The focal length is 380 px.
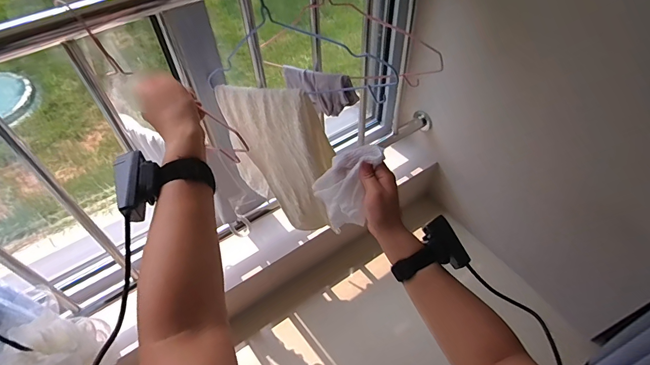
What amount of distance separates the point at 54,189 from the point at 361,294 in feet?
2.59

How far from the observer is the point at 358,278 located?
3.683 feet

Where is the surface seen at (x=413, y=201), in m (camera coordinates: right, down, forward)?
(0.311, 0.068, 1.330)

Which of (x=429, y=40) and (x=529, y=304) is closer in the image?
(x=429, y=40)

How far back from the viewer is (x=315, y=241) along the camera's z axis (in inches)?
44.26

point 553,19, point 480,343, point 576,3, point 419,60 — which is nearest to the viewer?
point 480,343

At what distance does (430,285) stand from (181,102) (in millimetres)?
368

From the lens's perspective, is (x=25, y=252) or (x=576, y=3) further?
(x=25, y=252)

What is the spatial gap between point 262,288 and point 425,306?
691 millimetres

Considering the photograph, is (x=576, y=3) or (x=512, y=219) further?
(x=512, y=219)

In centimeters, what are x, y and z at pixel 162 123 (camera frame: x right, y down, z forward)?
(-18.1, -6.6, 42.1)

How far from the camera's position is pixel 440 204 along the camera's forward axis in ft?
4.13

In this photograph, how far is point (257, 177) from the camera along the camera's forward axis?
34.75 inches

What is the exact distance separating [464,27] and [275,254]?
28.78 inches

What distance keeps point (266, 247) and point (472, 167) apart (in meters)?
0.62

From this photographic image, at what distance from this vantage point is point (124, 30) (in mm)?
792

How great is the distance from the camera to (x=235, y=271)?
96.8cm

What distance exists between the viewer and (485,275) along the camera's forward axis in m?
1.17

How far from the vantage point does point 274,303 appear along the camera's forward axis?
107.9 centimetres

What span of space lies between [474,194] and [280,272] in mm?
615

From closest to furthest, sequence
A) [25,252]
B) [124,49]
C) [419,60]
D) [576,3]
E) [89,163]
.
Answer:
[576,3] → [124,49] → [419,60] → [25,252] → [89,163]

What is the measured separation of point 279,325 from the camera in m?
1.05

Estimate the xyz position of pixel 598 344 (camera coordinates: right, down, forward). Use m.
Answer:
(0.706, 0.418, 0.978)
